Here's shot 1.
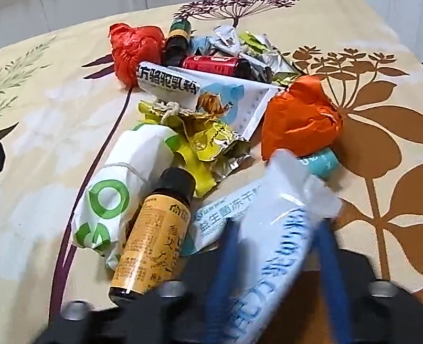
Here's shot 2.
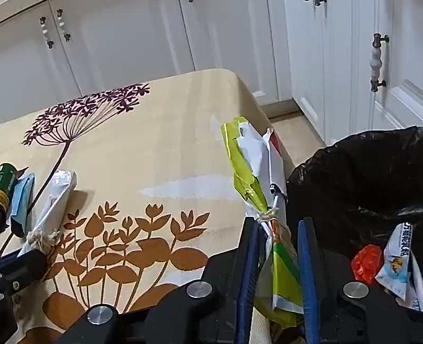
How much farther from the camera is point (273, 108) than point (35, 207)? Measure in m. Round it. 1.04
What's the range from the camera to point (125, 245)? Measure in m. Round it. 0.20
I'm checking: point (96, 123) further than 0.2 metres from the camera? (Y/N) Y
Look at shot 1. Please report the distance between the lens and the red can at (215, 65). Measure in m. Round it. 0.23
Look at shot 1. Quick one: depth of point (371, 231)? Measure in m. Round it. 0.14
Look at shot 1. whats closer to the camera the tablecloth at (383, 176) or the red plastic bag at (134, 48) tablecloth
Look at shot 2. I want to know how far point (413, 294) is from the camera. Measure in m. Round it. 0.28
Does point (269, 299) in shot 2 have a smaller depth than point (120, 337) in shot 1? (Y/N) N
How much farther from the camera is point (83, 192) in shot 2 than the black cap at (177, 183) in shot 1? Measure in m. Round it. 0.09
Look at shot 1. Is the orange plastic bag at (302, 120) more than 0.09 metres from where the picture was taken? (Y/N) Y
